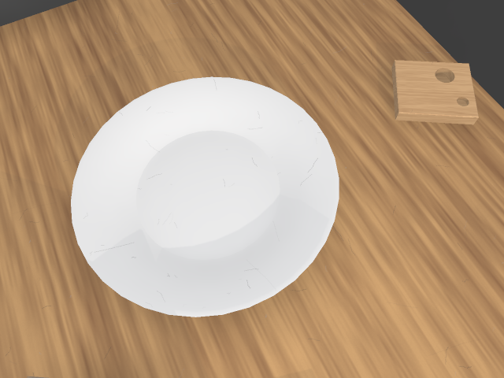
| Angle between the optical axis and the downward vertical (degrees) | 27 |
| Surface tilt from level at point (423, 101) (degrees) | 0 |
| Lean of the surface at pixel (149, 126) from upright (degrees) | 65 |
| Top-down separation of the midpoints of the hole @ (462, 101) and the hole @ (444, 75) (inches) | 1.1 |
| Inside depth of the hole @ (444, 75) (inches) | 0.3 |
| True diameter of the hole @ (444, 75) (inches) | 0.6 |
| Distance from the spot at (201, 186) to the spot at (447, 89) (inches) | 8.5 |
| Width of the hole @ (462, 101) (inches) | 0.4 |
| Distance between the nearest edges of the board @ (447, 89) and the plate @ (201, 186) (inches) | 2.7 |
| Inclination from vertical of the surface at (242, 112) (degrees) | 65 |
